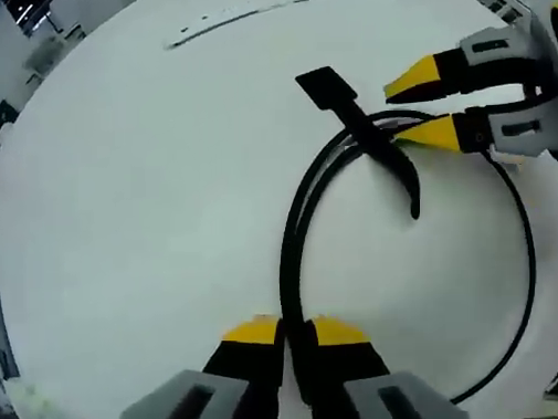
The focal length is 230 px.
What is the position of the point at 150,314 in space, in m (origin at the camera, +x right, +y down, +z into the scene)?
(-0.088, 0.071, 0.130)

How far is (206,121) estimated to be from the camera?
0.170 meters

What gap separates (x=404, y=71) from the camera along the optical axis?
16.4cm

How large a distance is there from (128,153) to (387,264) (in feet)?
0.722

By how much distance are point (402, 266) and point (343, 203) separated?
2.06 inches

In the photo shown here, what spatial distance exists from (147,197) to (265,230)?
0.315ft

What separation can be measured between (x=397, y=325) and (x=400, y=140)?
4.71 inches

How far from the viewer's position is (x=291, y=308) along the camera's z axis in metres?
0.119

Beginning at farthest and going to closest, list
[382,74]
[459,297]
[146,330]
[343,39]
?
[343,39] → [382,74] → [146,330] → [459,297]

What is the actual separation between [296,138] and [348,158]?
3.8 centimetres

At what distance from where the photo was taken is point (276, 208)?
5.53 inches

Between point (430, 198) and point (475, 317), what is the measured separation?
0.089 m

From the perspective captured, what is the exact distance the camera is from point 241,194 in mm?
146

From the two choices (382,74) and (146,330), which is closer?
(146,330)

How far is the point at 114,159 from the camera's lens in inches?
6.92

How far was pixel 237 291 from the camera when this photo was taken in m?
0.129

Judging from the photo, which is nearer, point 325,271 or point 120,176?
point 325,271

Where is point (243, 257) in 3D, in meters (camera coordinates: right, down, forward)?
(-0.021, 0.028, 0.134)

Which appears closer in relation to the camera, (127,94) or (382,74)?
(382,74)

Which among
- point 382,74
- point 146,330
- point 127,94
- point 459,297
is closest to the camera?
point 459,297

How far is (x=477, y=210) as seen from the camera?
4.74 inches

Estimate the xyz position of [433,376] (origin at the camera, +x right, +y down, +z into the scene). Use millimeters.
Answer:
(95, 106, 94)

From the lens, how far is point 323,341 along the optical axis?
3.07 inches
